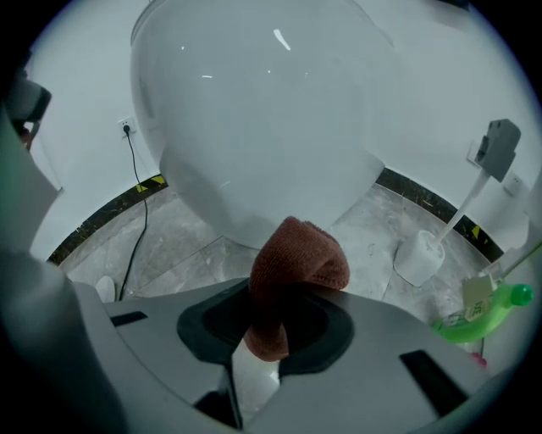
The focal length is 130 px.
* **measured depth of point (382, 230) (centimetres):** 33
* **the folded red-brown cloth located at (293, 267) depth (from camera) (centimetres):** 7
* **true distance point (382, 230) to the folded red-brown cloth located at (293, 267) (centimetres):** 42
